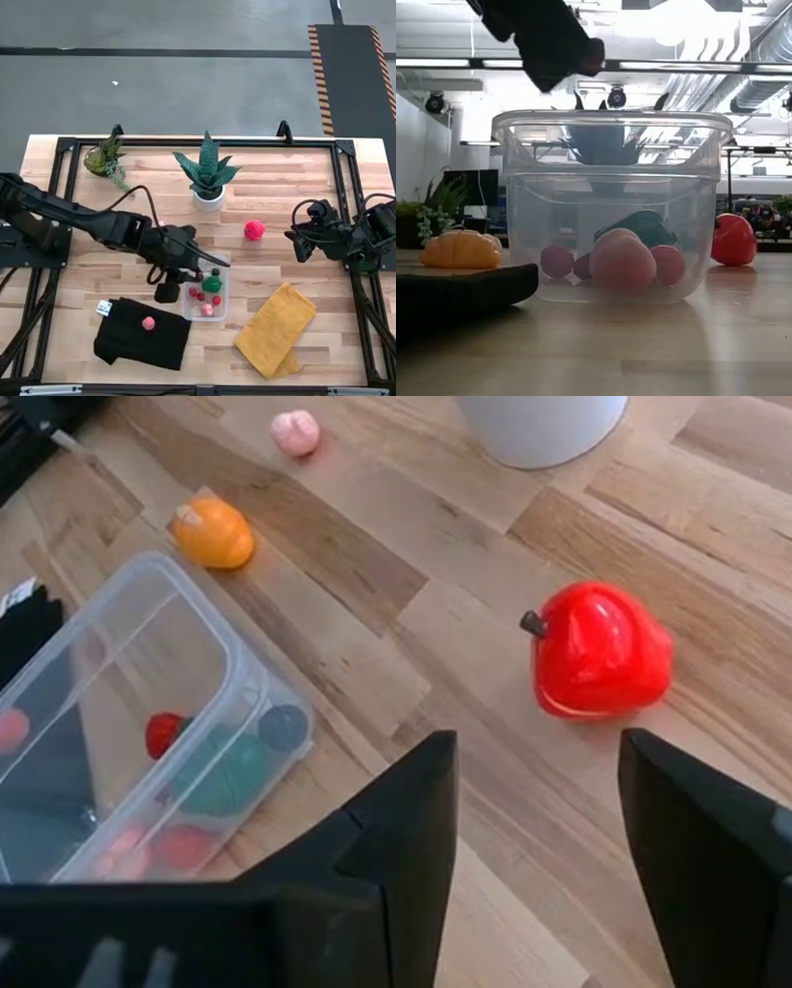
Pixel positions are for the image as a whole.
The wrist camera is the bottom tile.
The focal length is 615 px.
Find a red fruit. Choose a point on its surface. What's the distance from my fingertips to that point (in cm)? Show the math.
Where the fingertips would meet: pixel (545, 755), depth ≈ 10.9 cm
Red fruit: pixel (600, 654), depth ≈ 23.9 cm
Ahead = object depth - fingertip depth = 23.9 - 10.9 = 13.0 cm
Right of the fingertips ≈ 3.4 cm
Down from the fingertips ≈ -1.8 cm
Total distance = sqrt(ahead^2 + right^2 + down^2) = sqrt(13.0^2 + 3.4^2 + (-1.8)^2) = 13.6 cm
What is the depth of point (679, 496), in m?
0.31
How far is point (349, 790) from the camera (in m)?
0.31
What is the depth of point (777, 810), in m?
0.07
